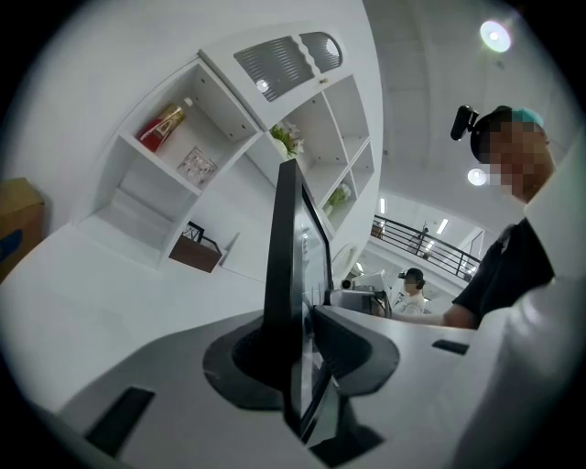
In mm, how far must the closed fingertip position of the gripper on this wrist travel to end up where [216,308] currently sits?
480

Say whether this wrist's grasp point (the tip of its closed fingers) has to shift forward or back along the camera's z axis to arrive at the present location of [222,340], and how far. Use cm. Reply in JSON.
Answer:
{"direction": "back", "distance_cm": 5.6}

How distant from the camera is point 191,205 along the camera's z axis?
31.8 cm

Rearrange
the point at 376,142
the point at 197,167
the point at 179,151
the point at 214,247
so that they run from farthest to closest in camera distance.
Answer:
the point at 376,142, the point at 214,247, the point at 179,151, the point at 197,167

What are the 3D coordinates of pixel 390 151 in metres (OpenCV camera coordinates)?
(3.152, -2.846, 3.612)

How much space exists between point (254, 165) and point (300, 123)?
329 mm

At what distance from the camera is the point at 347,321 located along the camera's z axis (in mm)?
78

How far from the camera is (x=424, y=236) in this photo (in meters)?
3.50

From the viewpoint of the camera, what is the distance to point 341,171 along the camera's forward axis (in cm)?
67.2

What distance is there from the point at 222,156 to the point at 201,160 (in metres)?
0.21

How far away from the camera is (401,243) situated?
12.546 ft

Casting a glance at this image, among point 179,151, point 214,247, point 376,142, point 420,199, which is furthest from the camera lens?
point 420,199

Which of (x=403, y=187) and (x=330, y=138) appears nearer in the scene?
(x=330, y=138)

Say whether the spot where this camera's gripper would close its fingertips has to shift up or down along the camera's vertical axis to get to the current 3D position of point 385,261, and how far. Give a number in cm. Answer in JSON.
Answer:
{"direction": "down", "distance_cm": 69.2}

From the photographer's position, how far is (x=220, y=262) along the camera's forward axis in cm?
64.6

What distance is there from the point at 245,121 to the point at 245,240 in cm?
54.9

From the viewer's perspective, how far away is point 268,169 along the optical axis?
0.57 metres

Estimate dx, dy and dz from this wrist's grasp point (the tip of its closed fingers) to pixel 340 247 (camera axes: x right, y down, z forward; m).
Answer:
(0.521, 0.071, 1.472)

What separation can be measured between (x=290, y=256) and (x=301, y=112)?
0.74 meters

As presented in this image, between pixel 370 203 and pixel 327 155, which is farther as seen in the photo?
pixel 370 203

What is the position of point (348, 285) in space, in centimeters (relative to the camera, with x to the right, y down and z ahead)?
(10.4, 9.4, 25.3)

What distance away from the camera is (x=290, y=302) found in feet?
0.27

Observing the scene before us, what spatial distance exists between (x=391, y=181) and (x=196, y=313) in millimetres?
5678

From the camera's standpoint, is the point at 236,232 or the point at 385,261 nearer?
the point at 236,232

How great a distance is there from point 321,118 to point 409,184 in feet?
16.60

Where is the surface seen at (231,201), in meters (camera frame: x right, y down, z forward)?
(-0.298, -0.165, 0.598)

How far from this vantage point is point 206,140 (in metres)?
0.41
